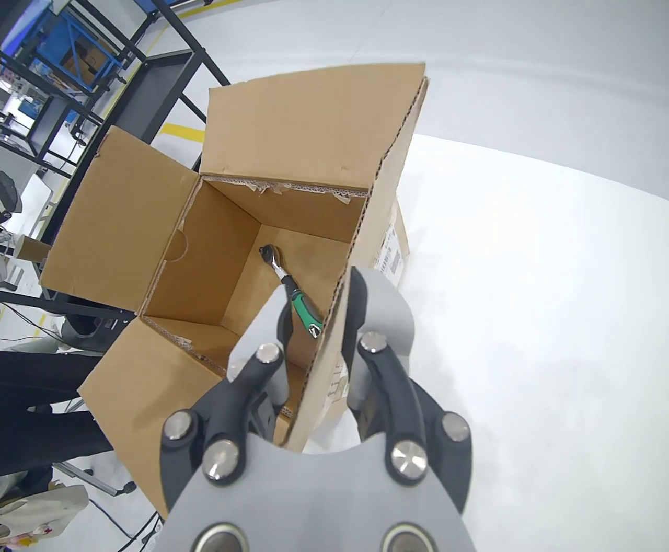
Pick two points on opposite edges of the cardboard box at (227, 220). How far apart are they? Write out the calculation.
Actual span ≈ 46.3 cm
Endpoints: (131, 475), (283, 75)
Apparent span = √((283 - 131)² + (475 - 75)²) = 428 px
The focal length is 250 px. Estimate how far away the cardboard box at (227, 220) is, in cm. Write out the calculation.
Depth = focal length · actual span / apparent span = 250 · 46.3 / 428 = 27.0 cm
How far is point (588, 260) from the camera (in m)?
0.288
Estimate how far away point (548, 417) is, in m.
0.269
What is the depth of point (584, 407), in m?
0.257
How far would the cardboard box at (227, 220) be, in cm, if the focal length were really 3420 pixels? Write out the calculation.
Depth = focal length · actual span / apparent span = 3420 · 46.3 / 428 = 370.0 cm
